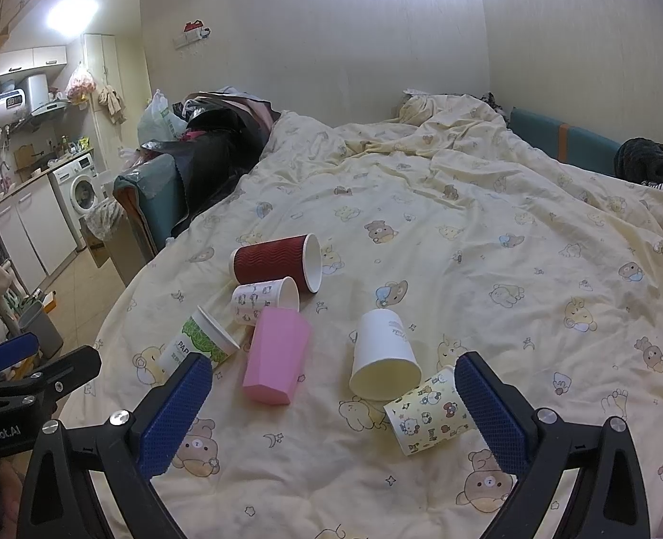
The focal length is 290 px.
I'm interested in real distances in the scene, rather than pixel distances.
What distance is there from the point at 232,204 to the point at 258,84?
113.4 cm

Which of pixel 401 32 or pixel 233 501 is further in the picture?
pixel 401 32

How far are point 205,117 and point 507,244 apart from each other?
1192 millimetres

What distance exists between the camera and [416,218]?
1.894 feet

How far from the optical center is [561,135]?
854mm

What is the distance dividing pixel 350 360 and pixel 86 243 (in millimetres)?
1127

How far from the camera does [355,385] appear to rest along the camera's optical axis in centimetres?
27.2

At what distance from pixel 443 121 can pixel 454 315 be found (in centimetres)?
110.1

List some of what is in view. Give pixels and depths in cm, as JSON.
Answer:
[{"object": "white cup", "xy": [384, 350], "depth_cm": 26.0}, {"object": "red cup", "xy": [271, 262], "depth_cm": 40.5}, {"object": "quilt", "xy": [488, 250], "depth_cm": 45.0}, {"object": "pink cup", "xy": [277, 355], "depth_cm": 28.8}]

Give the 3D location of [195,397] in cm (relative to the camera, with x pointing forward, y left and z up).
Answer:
(9.7, 5.3, -4.9)

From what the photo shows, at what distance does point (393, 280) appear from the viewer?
1.396ft

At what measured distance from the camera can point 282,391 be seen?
0.882 feet

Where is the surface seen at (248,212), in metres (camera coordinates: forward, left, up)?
(0.610, 0.179, 0.123)

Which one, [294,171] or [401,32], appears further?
[401,32]

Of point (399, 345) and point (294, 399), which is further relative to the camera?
point (294, 399)

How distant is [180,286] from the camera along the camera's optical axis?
1.374ft

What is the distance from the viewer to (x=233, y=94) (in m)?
1.208

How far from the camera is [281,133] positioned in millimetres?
1124
